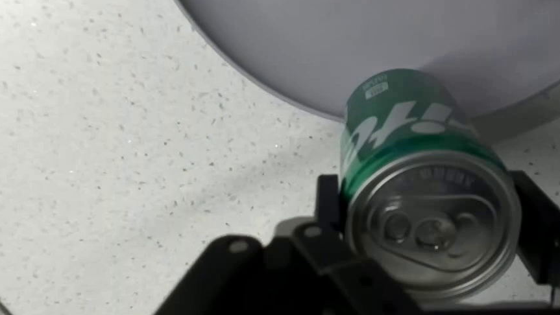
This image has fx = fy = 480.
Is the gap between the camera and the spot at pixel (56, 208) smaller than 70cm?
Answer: yes
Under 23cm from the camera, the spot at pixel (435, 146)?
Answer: yes
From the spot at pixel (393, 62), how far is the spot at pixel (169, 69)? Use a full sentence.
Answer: The distance separating the spot at pixel (393, 62) and the spot at pixel (169, 69) is roughly 12cm.
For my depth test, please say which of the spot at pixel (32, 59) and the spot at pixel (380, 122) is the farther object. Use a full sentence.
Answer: From the camera's viewpoint, the farther of the spot at pixel (32, 59) and the spot at pixel (380, 122) is the spot at pixel (32, 59).
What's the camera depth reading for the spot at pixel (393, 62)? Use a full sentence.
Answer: The camera sees the spot at pixel (393, 62) at a depth of 25cm.
